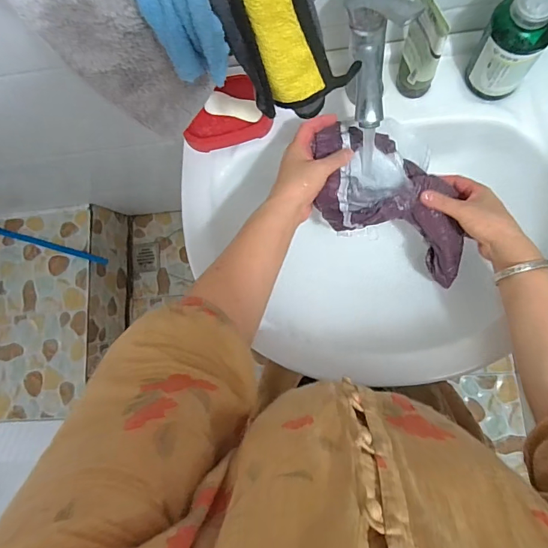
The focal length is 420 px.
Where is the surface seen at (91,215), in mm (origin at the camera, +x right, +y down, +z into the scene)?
(-574, -197, 1368)

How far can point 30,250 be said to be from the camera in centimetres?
139.9

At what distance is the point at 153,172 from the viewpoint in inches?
62.55

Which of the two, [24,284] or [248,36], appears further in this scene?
[24,284]

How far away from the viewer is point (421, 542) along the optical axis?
0.757 ft

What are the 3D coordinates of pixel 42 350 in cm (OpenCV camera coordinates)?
(-70.0, 21.8, 138.5)

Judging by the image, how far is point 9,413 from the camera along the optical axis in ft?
4.538

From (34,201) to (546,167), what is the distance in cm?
147.2

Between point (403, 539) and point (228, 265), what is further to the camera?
point (228, 265)

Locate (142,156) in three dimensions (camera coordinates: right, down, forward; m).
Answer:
(-0.482, -0.443, 1.548)

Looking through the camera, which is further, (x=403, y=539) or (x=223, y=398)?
(x=223, y=398)

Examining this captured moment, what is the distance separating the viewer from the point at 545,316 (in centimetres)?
38.9

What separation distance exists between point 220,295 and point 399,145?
14.00 inches

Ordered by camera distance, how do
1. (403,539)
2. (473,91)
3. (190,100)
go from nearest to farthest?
(403,539), (190,100), (473,91)

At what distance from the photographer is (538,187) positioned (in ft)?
1.815

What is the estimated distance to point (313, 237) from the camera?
0.689 metres

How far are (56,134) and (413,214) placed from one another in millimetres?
1260

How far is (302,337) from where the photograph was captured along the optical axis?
570 mm

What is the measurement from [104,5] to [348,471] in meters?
0.332

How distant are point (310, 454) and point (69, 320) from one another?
124.8 cm

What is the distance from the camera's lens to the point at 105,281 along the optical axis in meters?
1.435

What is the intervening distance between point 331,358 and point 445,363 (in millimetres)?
140

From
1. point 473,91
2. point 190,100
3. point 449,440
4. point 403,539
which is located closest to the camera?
point 403,539
